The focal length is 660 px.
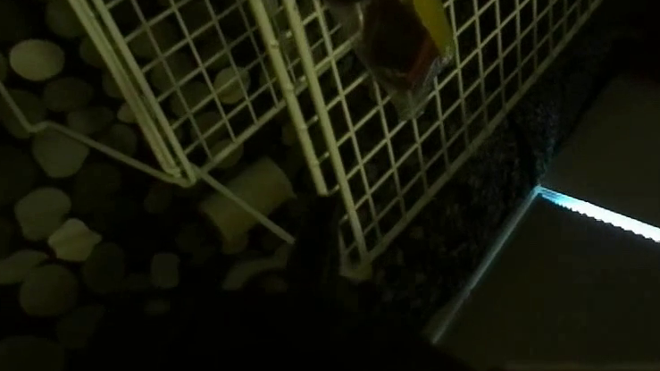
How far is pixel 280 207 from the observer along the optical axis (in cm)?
82.9

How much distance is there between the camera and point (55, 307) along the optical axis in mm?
667

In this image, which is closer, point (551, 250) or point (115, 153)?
point (115, 153)

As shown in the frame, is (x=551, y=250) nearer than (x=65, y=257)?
No

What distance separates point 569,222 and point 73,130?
1.147m

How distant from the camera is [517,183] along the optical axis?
1.425 meters

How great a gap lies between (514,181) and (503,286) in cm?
23.1

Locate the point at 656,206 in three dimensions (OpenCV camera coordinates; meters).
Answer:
(0.747, 0.050, 1.440)

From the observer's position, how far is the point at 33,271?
638 millimetres

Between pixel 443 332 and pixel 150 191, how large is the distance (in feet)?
2.731

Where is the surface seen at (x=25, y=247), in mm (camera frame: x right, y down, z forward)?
(-273, 55, 626)

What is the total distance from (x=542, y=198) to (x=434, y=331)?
44.0 cm

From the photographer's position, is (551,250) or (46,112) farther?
(551,250)

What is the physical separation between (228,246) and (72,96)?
28.8 centimetres

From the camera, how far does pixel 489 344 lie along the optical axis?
1.331 metres

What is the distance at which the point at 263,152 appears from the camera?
31.50 inches

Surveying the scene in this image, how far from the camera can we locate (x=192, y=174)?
0.541 m

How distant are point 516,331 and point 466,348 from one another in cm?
10.8

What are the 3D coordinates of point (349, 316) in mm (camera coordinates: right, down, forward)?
(3, 21, 106)

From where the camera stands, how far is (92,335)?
2.321 feet

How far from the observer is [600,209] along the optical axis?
1470mm
